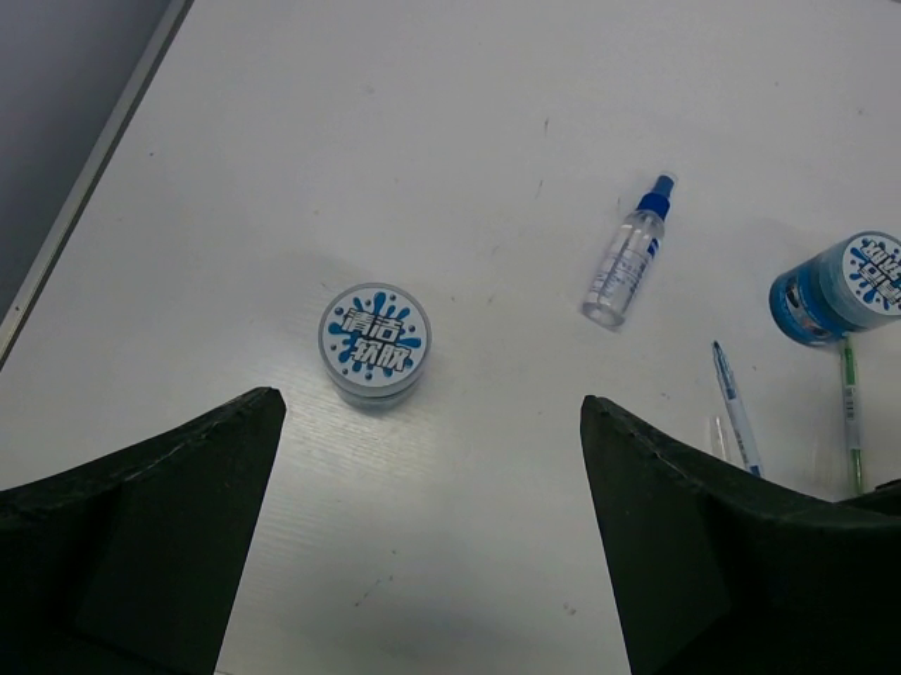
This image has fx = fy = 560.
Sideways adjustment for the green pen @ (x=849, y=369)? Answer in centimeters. It comes to 30.9 centimeters right.
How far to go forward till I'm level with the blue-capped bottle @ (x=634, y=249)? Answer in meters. 0.220 meters along the approach axis.
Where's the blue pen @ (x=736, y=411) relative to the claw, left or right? Going by the photo, right.
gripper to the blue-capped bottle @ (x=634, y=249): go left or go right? I'm going with right.
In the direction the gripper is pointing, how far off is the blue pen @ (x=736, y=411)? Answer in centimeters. Something like 13.4 centimeters.
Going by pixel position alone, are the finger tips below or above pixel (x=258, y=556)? In the 2D image, the finger tips are above pixel (x=258, y=556).
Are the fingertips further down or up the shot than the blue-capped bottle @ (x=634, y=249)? In the shot, the fingertips appear further down.
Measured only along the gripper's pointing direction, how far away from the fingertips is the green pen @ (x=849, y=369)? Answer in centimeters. The green pen @ (x=849, y=369): 17.0 centimeters.
